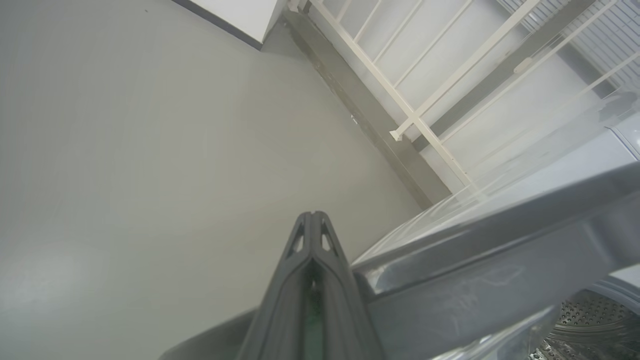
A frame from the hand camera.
- Work out how far the point at column 131, row 252 is from the camera's viewpoint.
[1] 55.9 cm
[2] 36.0 cm
[3] 23.2 cm
[4] 86.6 cm
- [1] 55.9 cm
- Range to the point at column 75, row 295?
[1] 46.4 cm
[2] 169.4 cm
[3] 110.0 cm
[4] 71.5 cm
- [1] 46.4 cm
- distance camera the point at column 79, row 340
[1] 43.4 cm
[2] 20.8 cm
- [1] 43.4 cm
- How far is the point at column 102, row 337 from where the picture was taken?
[1] 190.0 cm
[2] 45.5 cm
[3] 388.5 cm
[4] 93.0 cm
- [2] 45.5 cm
- Camera-to-point at column 175, row 316 range?
[1] 82.5 cm
[2] 54.1 cm
- [2] 54.1 cm
- Looking at this photo, what's the depth of the point at column 133, row 279?
[1] 32.8 cm
[2] 53.3 cm
- [2] 53.3 cm
